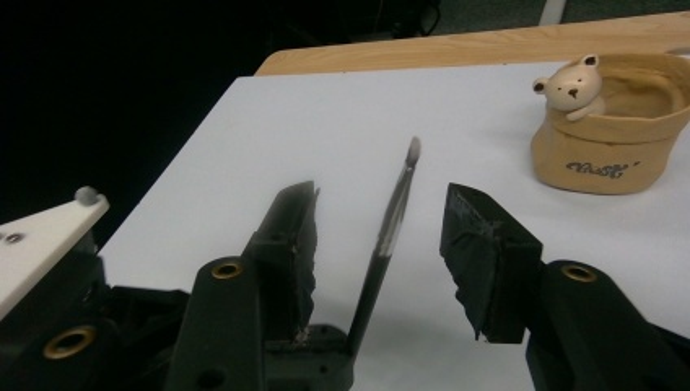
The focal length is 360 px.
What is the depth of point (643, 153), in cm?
21.8
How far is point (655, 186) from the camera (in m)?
0.251
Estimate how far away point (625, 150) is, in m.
0.219
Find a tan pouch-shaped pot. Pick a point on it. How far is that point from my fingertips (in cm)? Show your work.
Where the fingertips would meet: pixel (372, 215), depth: about 11.2 cm
Tan pouch-shaped pot: pixel (599, 155), depth: about 22.8 cm
Forward = object depth - fingertip depth = 22.8 - 11.2 = 11.6 cm
Right of the fingertips: about 15.7 cm
Down from the fingertips: about -3.2 cm
Distance = sqrt(forward^2 + right^2 + down^2) = sqrt(11.6^2 + 15.7^2 + (-3.2)^2) = 19.8 cm
